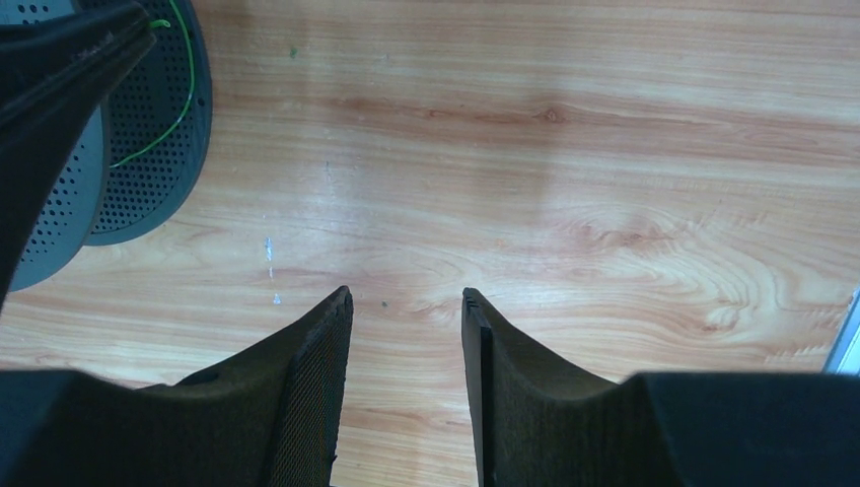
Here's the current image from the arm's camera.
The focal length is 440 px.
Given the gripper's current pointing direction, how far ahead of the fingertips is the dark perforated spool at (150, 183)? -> The dark perforated spool at (150, 183): 96 mm.
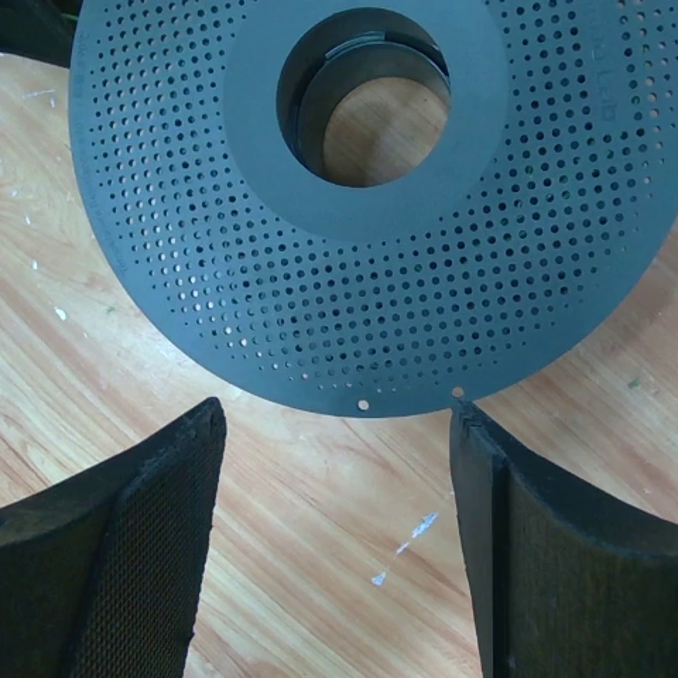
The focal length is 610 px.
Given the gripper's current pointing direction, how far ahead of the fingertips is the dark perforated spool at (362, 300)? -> The dark perforated spool at (362, 300): 49 mm.
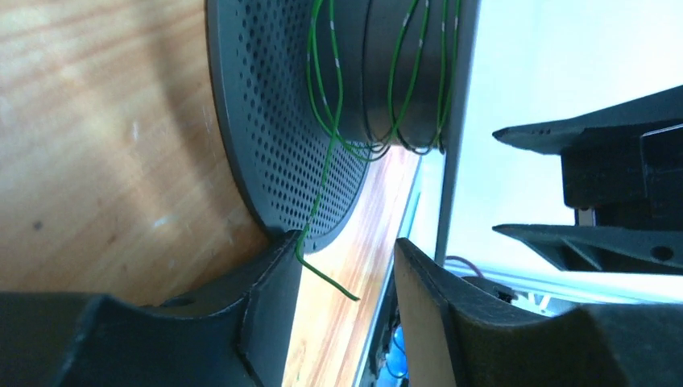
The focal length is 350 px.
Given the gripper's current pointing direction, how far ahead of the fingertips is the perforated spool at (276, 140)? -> The perforated spool at (276, 140): 16 mm.
